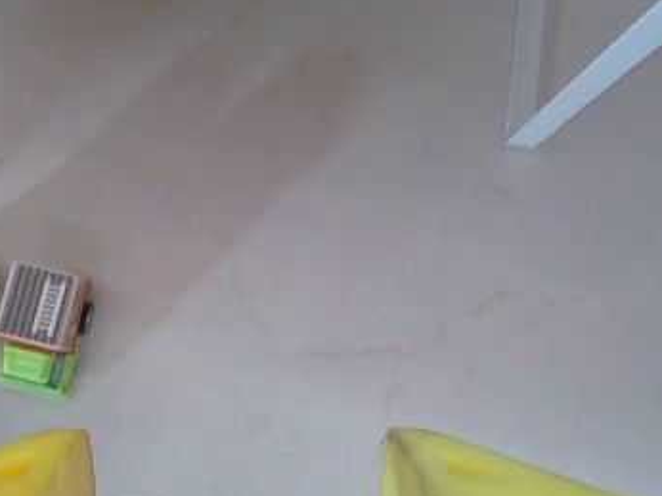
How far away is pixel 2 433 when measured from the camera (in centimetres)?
29.2

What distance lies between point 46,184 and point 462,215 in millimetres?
178

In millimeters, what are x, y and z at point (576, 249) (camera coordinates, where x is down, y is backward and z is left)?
(0, -331, -101)

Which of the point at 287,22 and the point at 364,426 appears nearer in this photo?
the point at 364,426

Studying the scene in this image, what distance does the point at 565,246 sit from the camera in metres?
0.33

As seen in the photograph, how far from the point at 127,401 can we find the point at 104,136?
4.43 inches

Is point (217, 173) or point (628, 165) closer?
point (217, 173)

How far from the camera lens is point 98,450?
11.60 inches

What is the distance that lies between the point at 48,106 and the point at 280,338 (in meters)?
0.14

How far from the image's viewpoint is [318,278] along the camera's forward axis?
0.32 meters

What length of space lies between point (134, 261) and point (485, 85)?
0.17m

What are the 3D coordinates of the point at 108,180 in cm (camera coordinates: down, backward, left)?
(-2.9, -31.3, 9.6)

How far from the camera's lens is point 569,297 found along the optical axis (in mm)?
327

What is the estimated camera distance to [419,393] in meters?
0.31

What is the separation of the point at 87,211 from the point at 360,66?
0.14m

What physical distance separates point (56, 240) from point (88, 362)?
0.175 feet

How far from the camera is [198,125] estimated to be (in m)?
0.32

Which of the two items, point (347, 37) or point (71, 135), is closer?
point (71, 135)

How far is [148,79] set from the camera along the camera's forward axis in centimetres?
32.3

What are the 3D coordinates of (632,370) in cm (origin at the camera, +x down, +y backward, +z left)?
(4.9, -32.4, -12.0)

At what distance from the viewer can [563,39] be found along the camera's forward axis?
0.35 m
